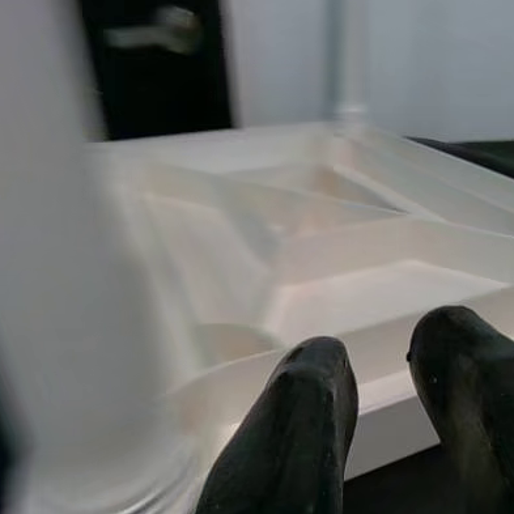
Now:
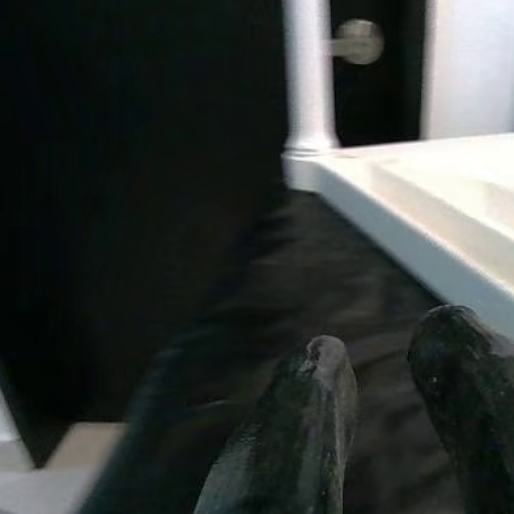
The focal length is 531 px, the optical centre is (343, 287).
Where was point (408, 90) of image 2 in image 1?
[218, 80]
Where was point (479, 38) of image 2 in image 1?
[282, 26]
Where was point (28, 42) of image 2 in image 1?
out of view
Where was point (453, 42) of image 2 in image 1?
[255, 30]
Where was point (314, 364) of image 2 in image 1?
on the gripper
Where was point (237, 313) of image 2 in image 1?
out of view
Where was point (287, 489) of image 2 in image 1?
on the gripper
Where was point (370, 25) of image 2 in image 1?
[184, 12]
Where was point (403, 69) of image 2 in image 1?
[212, 58]
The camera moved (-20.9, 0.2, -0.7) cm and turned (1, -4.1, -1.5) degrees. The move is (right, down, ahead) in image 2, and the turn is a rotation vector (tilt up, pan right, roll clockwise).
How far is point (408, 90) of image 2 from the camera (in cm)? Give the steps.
Same point in image 1: (218, 80)
Lens distortion: small
Without the rotation = (218, 80) rotated by (-1, 4.1, 1.5) degrees = (263, 91)
Parallax in x = 263 - 408 = -145 px
Pixels from centre = 263 - 343 = -80 px
Depth = (focal length * move right - pixels from centre * move ahead) / parallax = (531 * (-20.9) - (-80) * (-0.7)) / (-145) = (-11097.9 - 56) / (-145) = -11153.9 / (-145) = 76.9 cm
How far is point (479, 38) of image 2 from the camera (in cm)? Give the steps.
Same point in image 1: (282, 26)
Lens distortion: small
Without the rotation = (282, 26) rotated by (-1, 4.1, 1.5) degrees = (327, 38)
Parallax in x = 327 - 479 = -152 px
Pixels from centre = 327 - 343 = -16 px
Depth = (focal length * move right - pixels from centre * move ahead) / parallax = (531 * (-20.9) - (-16) * (-0.7)) / (-152) = (-11097.9 - 11.2) / (-152) = -11109.1 / (-152) = 73.1 cm
